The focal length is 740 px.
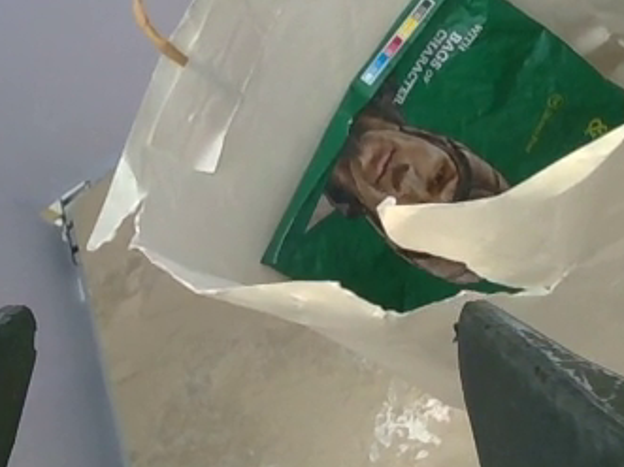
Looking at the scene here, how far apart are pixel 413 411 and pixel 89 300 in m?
0.33

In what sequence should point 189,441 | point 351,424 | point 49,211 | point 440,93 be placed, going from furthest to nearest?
1. point 49,211
2. point 189,441
3. point 351,424
4. point 440,93

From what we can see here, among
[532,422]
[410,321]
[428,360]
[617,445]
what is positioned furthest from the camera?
[428,360]

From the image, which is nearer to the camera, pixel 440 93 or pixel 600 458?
pixel 600 458

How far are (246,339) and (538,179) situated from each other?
40.4 centimetres

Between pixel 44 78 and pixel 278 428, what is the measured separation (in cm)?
34.8

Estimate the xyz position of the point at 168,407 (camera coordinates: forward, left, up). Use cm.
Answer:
(57.9, 11.3, -13.6)

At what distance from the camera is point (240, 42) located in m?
0.34

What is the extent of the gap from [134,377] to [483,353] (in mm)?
513

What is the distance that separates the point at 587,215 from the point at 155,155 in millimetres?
186

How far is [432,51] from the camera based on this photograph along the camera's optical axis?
402 millimetres

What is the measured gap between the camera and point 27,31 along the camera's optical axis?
0.57 metres

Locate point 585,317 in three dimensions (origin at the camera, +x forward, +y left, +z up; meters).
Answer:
(0.233, -0.085, -0.026)

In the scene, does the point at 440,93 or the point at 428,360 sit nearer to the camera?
the point at 428,360

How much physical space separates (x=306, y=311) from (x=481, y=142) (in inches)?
8.89

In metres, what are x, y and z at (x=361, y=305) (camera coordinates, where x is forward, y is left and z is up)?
(0.215, -0.014, -0.021)

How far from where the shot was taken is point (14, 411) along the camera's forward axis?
136mm

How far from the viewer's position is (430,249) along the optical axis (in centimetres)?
22.3

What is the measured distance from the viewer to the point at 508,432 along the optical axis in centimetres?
12.1

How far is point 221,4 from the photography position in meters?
0.33

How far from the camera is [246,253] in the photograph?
35.9cm

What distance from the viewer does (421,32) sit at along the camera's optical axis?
396 millimetres

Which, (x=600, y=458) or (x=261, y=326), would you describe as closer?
(x=600, y=458)
